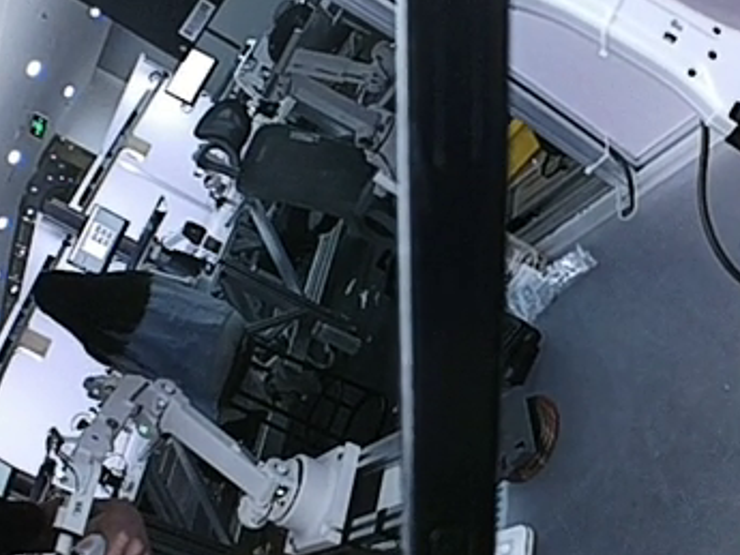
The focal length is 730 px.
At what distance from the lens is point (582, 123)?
739 millimetres

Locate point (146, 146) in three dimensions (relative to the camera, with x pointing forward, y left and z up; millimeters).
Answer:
(3518, 1127, 655)

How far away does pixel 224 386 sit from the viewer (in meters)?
2.706

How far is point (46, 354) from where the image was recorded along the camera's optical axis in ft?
9.920

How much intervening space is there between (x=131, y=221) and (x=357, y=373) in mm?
1349

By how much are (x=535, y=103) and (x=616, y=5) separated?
30.3cm

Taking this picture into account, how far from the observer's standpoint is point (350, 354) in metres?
3.215

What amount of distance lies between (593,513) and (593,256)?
0.296 m

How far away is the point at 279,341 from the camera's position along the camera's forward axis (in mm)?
3170

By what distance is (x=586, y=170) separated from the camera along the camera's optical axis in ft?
2.794

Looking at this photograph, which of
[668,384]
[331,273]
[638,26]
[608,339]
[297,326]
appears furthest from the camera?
[331,273]

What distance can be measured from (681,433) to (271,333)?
8.979 feet

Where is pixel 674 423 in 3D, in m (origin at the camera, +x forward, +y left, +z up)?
(0.547, -0.246, -0.119)

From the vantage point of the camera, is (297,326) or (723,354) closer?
(723,354)

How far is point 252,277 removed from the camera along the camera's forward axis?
3.202m

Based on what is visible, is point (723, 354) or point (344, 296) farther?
point (344, 296)

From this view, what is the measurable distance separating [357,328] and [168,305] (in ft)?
2.900

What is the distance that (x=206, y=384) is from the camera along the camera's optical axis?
2.682 metres

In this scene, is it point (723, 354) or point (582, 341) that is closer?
point (723, 354)

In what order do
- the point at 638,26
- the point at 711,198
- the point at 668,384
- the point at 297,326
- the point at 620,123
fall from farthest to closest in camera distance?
the point at 297,326 → the point at 620,123 → the point at 711,198 → the point at 668,384 → the point at 638,26

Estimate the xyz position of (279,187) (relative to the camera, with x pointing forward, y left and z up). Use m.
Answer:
(2.233, 0.279, 0.277)

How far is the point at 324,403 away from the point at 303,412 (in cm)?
10.3

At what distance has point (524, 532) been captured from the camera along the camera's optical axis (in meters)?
0.647
